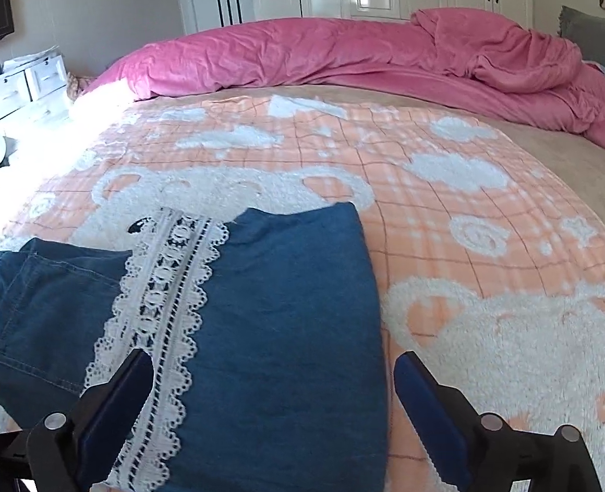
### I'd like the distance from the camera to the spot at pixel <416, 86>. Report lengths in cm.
67.3 cm.

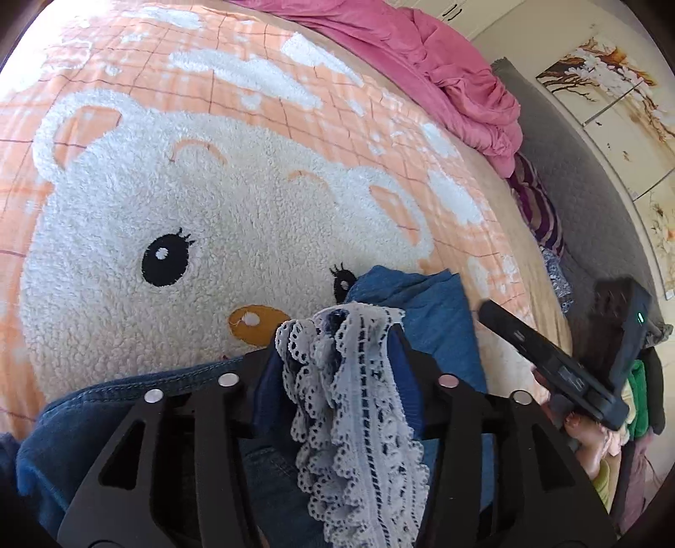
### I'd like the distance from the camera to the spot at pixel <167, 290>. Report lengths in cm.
10.9 cm.

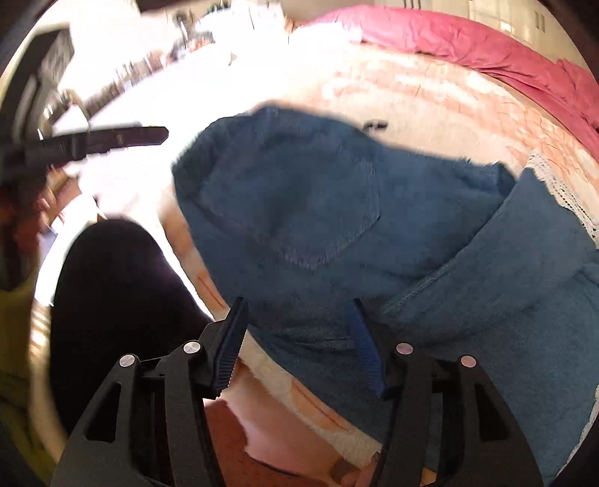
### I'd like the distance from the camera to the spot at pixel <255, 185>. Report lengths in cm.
16.1 cm.

